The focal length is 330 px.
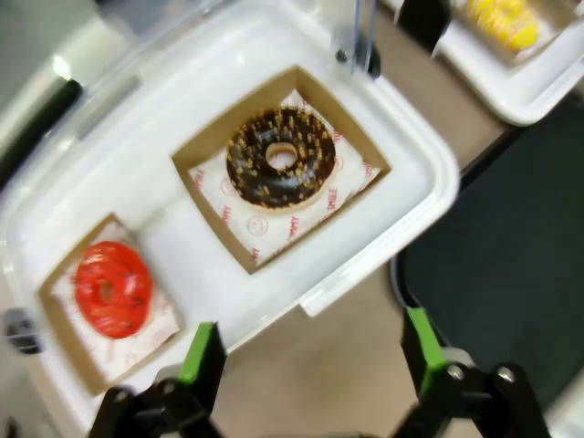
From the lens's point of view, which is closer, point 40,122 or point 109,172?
point 40,122

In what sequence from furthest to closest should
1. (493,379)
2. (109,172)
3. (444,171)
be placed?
(109,172) → (444,171) → (493,379)

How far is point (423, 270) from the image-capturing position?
0.898 ft

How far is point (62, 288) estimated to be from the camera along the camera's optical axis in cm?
29.3

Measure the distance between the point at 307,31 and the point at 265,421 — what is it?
0.38 meters

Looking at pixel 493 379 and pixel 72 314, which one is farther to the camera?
pixel 72 314

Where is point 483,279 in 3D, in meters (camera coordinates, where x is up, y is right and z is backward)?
(-0.039, 0.168, -0.267)

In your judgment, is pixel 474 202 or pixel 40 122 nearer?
pixel 40 122

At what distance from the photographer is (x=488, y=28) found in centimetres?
25.0

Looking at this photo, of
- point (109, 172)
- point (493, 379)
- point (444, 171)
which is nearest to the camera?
point (493, 379)

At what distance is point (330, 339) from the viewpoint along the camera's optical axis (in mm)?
276

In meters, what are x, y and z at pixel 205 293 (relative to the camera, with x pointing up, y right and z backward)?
(-0.051, -0.083, -0.285)

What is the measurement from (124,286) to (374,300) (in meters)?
0.22

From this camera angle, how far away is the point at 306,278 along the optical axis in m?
0.28

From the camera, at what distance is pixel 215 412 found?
0.908 ft

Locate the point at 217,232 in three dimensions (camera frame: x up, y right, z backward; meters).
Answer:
(0.004, -0.067, -0.267)

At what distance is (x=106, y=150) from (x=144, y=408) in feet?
1.02

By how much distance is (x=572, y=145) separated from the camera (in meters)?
0.27

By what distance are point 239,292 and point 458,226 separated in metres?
0.20

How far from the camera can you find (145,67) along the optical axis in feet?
0.99

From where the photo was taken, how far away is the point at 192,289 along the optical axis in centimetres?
28.6

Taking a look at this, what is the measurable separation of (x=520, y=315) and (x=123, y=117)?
456 millimetres

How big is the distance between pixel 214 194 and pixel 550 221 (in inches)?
12.98
